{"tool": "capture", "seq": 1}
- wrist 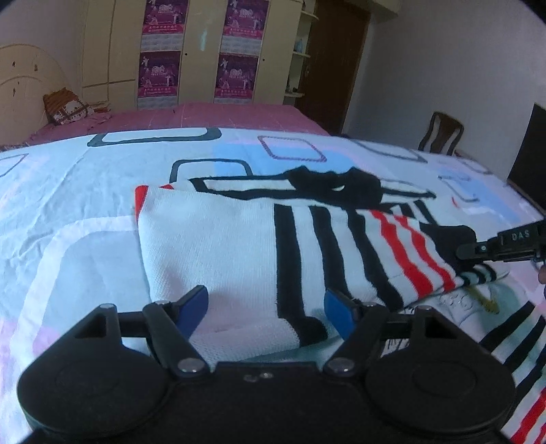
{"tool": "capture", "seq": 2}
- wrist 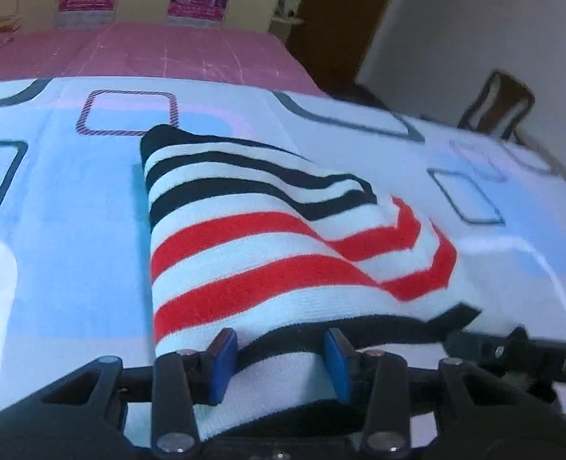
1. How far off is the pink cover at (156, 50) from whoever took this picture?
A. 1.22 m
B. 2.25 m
A. 1.22 m
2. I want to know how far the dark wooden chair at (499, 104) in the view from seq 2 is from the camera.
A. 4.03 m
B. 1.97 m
B. 1.97 m
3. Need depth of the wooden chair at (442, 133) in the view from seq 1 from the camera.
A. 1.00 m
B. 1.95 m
B. 1.95 m
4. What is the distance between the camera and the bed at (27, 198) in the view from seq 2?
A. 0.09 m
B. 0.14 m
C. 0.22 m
C. 0.22 m
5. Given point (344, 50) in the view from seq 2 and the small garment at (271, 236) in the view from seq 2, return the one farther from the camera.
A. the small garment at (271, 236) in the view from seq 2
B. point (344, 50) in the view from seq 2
B. point (344, 50) in the view from seq 2
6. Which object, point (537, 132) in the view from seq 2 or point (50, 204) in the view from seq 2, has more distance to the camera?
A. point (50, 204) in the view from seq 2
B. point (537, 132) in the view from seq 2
B. point (537, 132) in the view from seq 2
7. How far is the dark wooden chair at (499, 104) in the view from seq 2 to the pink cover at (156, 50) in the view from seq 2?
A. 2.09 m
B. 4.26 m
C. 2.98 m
A. 2.09 m
